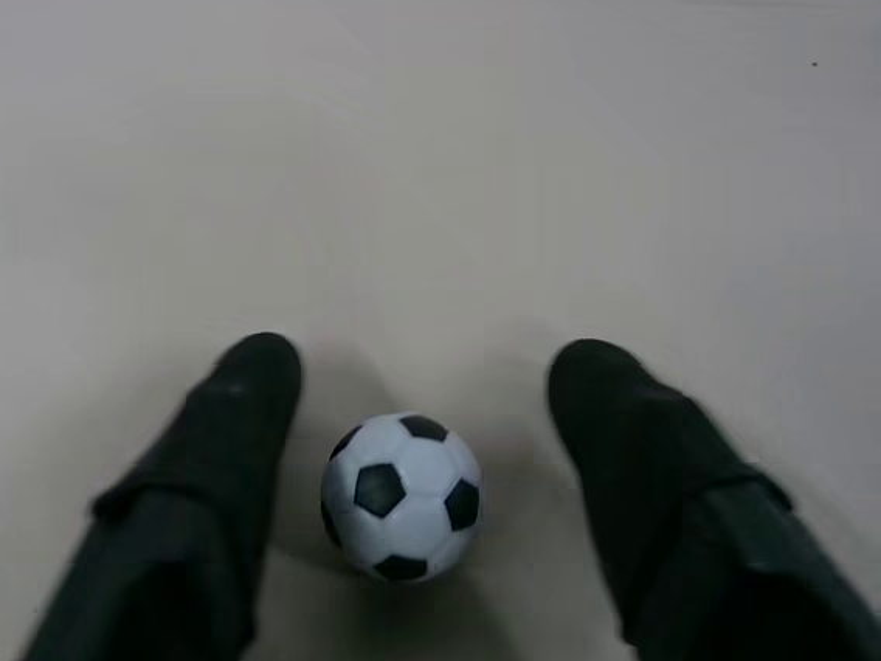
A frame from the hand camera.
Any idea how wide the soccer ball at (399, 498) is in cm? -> Roughly 2.3 centimetres.
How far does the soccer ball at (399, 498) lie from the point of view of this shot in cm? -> 8.2 centimetres, roughly.
